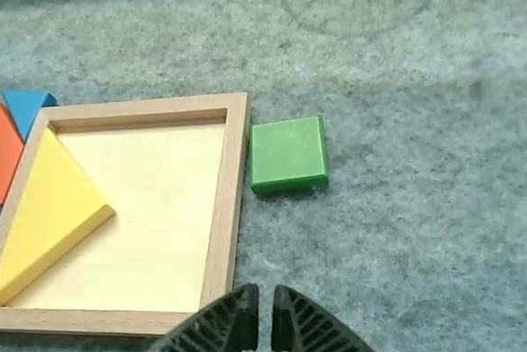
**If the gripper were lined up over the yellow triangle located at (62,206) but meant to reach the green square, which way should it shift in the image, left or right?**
Right.

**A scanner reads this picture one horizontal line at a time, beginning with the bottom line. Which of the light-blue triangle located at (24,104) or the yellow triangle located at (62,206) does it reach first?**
The yellow triangle.

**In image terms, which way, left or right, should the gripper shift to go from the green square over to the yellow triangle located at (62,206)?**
Left.

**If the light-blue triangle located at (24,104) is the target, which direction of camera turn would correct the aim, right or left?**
Left.

